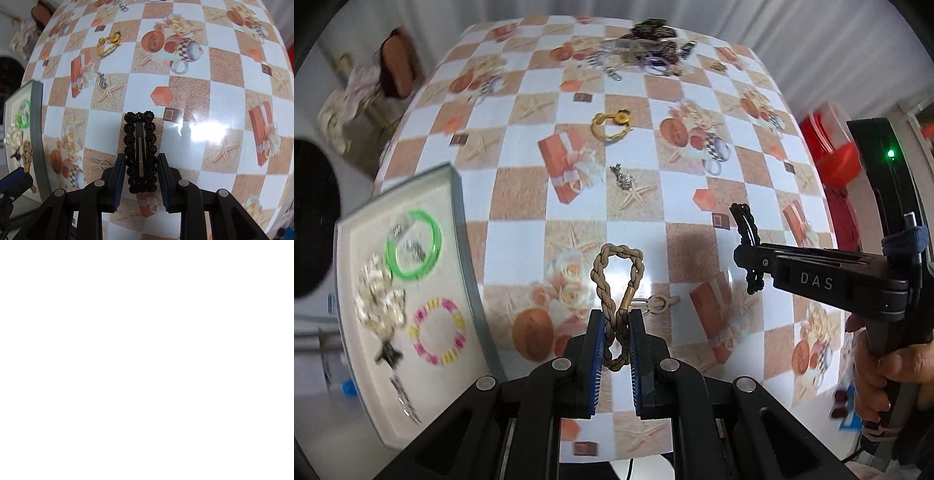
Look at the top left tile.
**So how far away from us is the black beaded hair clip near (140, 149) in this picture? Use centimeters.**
11.7 cm

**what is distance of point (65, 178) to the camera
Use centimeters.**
21.6 cm

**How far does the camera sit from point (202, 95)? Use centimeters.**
18.5 cm

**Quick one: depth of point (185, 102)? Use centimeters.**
18.9 cm

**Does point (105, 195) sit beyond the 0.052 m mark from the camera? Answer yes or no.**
yes

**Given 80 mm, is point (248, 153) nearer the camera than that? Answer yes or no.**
no

